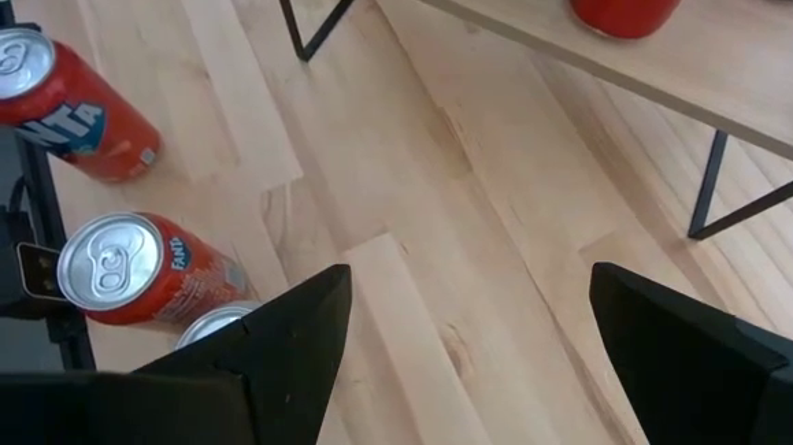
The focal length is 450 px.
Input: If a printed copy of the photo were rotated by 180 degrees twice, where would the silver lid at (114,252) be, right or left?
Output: Left
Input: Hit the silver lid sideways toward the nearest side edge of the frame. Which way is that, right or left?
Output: Left
